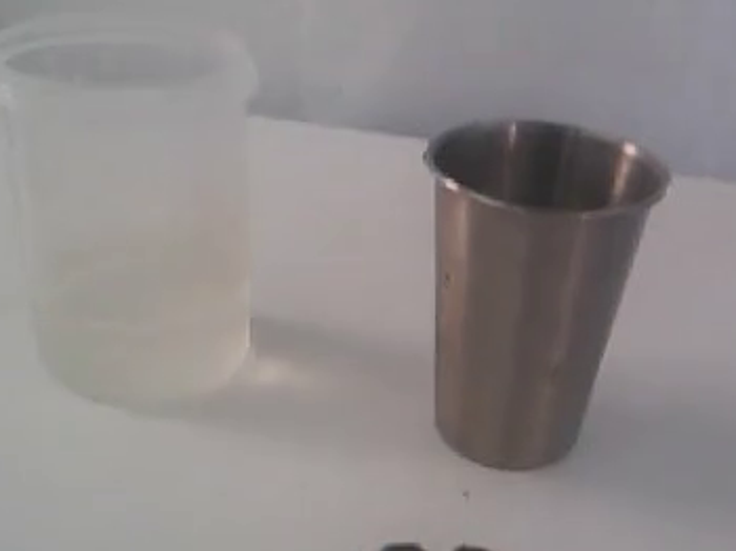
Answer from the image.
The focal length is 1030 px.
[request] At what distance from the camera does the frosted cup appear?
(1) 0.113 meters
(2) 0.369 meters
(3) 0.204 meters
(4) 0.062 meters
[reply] 2
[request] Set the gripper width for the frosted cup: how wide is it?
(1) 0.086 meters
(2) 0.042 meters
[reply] 1
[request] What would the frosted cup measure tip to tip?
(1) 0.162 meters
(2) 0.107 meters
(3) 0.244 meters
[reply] 1
